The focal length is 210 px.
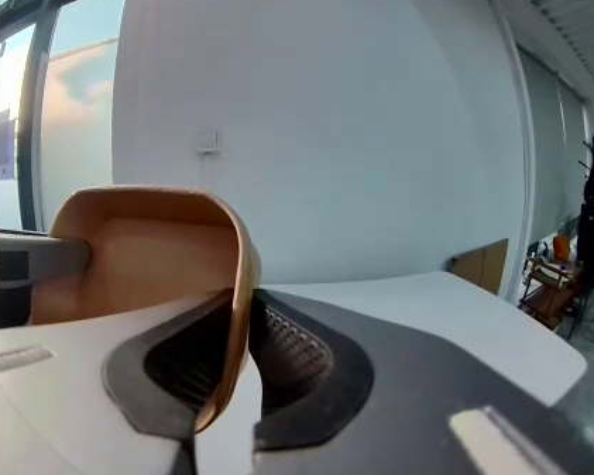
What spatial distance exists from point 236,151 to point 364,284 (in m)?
0.628

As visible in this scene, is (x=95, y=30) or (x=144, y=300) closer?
(x=144, y=300)

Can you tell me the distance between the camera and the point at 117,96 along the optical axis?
1.550 ft

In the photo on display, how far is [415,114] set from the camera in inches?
29.99

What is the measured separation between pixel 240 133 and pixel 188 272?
0.637 metres

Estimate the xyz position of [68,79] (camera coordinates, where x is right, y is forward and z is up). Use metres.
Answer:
(-1.316, 0.560, 0.869)

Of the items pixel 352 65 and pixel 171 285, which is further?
pixel 352 65

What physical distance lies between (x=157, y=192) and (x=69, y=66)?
1592mm

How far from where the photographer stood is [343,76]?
654mm

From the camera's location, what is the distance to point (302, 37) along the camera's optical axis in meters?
0.575

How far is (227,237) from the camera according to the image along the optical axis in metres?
0.137

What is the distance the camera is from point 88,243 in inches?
4.92

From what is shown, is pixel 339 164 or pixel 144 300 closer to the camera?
pixel 144 300

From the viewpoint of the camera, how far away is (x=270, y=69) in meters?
0.590

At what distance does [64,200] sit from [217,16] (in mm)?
1325

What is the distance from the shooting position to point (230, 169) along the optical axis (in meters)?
0.668

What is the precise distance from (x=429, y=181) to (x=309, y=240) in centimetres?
57.7

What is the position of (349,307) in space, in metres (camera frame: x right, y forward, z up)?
(0.151, 0.629, -0.203)

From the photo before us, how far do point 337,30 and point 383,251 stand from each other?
35.16 inches

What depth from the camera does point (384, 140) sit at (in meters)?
0.758

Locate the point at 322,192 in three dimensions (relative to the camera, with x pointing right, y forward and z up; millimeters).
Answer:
(93, 759, 158)
